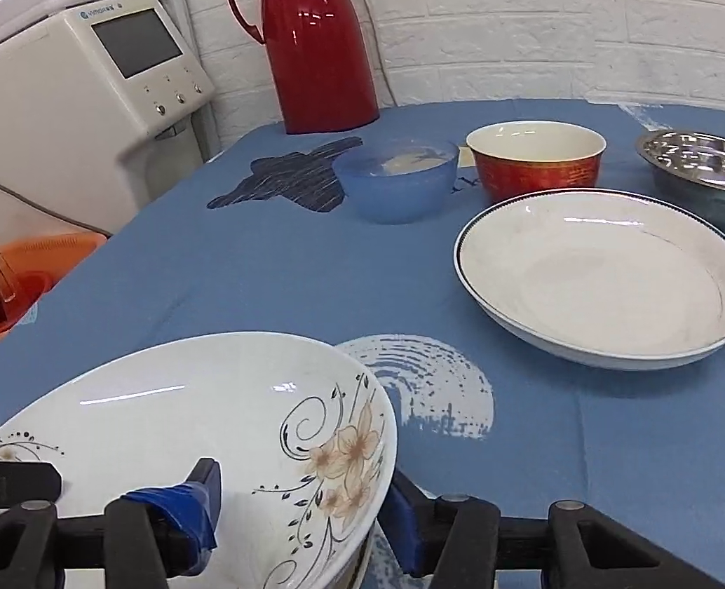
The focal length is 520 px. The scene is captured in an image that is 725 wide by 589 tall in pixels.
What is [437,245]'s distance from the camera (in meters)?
0.37

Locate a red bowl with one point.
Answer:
[533, 168]

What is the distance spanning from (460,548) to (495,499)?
5.01 inches

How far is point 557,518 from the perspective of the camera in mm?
83

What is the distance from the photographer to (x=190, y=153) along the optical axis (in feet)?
2.77

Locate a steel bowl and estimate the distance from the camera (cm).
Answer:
(719,175), 36.4 cm

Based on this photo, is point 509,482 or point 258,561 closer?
point 258,561

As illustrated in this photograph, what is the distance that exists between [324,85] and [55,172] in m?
0.42

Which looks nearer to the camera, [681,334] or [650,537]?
[650,537]

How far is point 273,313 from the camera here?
32.6 centimetres

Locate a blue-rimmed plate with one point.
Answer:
[604,280]

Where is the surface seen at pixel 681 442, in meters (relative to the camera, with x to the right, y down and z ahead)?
(0.143, 0.060, 0.193)

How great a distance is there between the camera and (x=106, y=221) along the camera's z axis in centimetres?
72.0

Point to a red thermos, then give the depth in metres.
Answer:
(316, 28), 0.636 metres

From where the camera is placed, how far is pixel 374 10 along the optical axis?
70.2 centimetres

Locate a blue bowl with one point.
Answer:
[397,182]

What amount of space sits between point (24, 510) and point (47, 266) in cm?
83.3

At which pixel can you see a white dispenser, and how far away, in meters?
[57,98], 0.607 meters

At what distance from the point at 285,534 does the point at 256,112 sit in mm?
800

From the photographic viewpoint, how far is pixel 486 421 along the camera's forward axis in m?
0.22

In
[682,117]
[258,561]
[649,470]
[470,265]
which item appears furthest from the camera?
[682,117]

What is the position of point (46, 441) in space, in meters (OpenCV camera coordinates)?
(-0.121, 0.055, 0.170)

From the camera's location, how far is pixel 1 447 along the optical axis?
15.8cm
